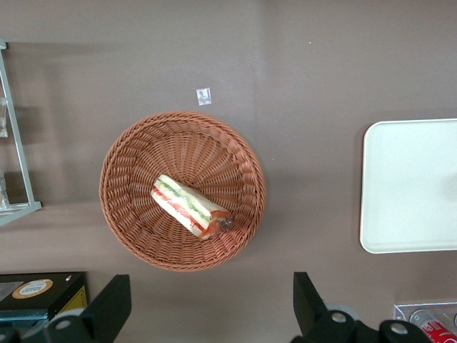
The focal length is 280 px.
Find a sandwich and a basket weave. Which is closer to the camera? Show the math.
Sandwich: pixel (198, 214), depth ~ 43.7 cm
Basket weave: pixel (191, 146), depth ~ 52.0 cm
Compare the depths: 43.7 < 52.0
Closer: sandwich
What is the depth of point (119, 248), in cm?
57.0
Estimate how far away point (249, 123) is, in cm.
52.7
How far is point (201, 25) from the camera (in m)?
0.497
